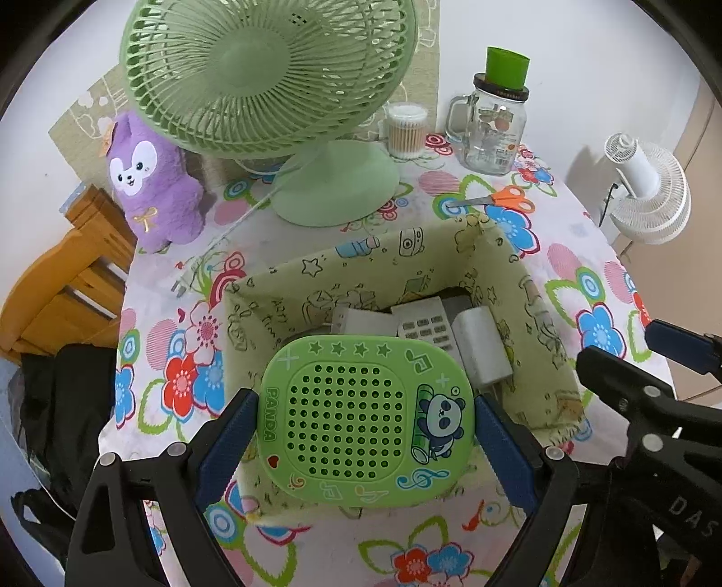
Along the optical axis, the spot at column 168, row 151 is offset behind the spot at column 431, row 468 by 137 mm.
In this image, the spot at column 358, row 158 is behind the spot at column 516, row 288 by roughly 166 mm.
The depth of the spot at column 178, row 285 is 297 mm.
The real-world distance between the spot at column 516, row 288 and the spot at column 544, row 428 is approximately 92 mm.
Measured from the camera, the spot at column 544, row 428 is 135 mm away.
From where the picture was taken, the spot at column 404, row 255 is about 181 mm away.
The spot at column 168, row 151 and the spot at column 178, row 285 sit about 176 mm from each other.
